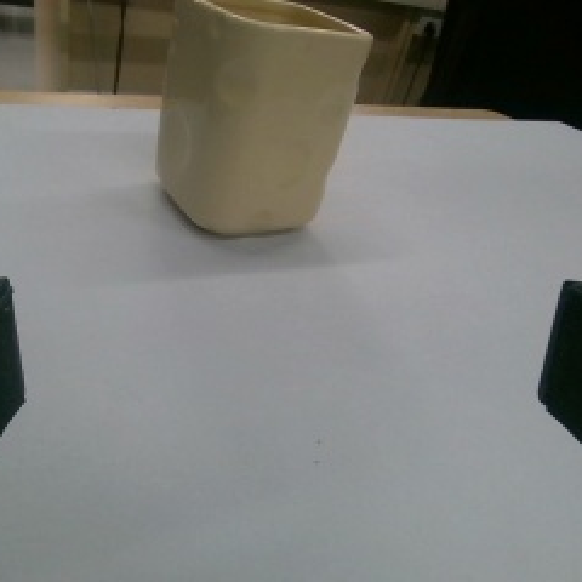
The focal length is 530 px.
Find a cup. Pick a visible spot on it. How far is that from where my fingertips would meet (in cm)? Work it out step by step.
Where the fingertips would meet: pixel (272, 300), depth: about 11.2 cm
Cup: pixel (265, 56), depth: about 23.3 cm
Forward = object depth - fingertip depth = 23.3 - 11.2 = 12.1 cm
Right of the fingertips: about 0.8 cm
Down from the fingertips: about -10.6 cm
Distance = sqrt(forward^2 + right^2 + down^2) = sqrt(12.1^2 + 0.8^2 + (-10.6)^2) = 16.1 cm
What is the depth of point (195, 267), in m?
0.273
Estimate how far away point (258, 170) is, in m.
0.268
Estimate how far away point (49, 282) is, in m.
0.243
